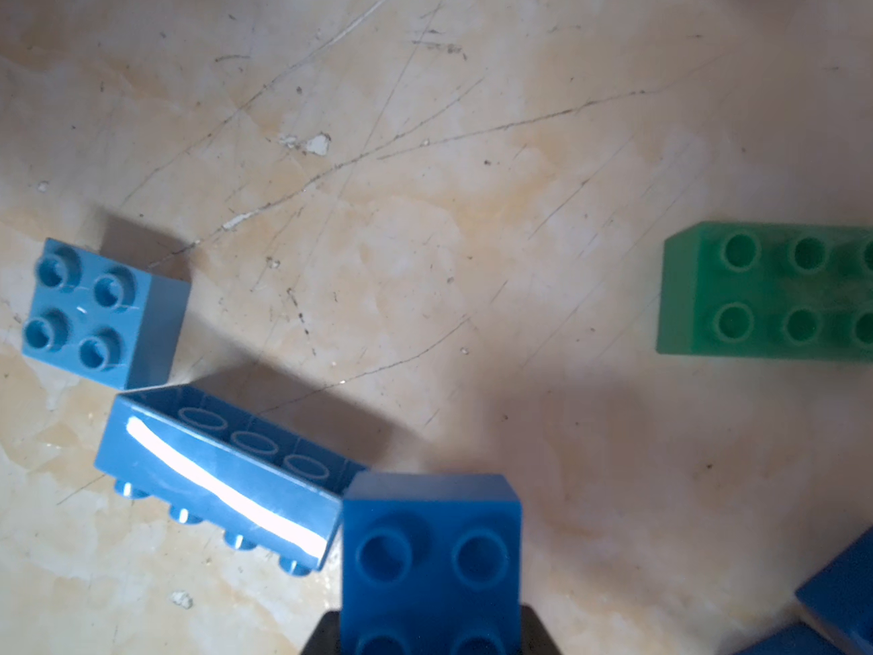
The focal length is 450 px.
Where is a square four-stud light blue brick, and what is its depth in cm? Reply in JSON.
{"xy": [101, 312], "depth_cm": 12.6}
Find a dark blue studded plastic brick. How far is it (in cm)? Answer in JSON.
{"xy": [430, 586], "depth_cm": 7.7}
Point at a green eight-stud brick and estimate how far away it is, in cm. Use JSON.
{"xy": [813, 291], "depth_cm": 11.6}
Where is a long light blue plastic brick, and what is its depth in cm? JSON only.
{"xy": [221, 480], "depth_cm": 11.4}
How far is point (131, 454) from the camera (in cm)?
11.5
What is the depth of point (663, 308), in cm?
13.2
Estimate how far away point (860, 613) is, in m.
0.121
